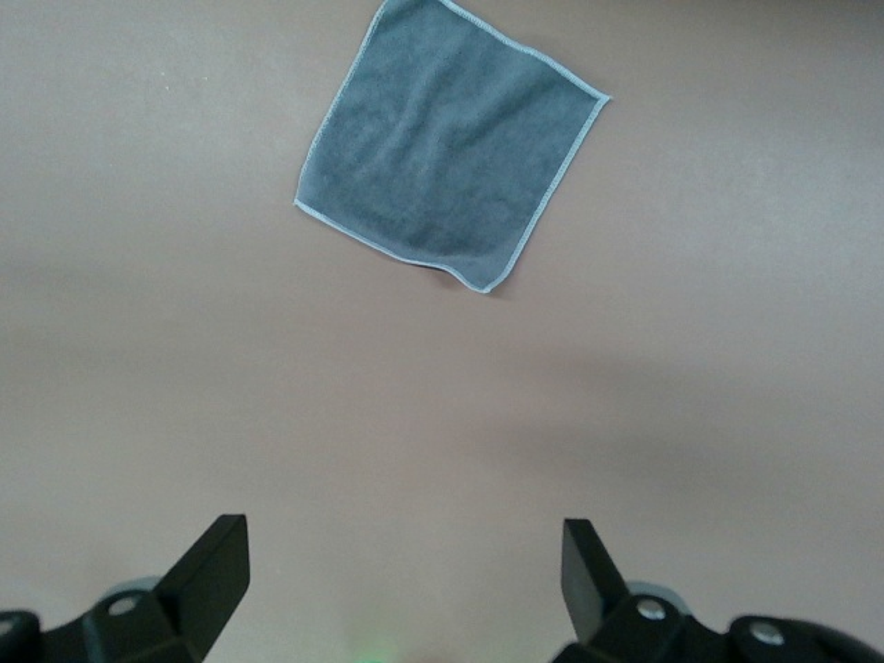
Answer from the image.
How far is the towel at (452,131) displaced sideways from the gripper fingers? Roughly is fine. -> 2 centimeters to the right
tell me up or down in the wrist image to point at the towel at (452,131) -> up
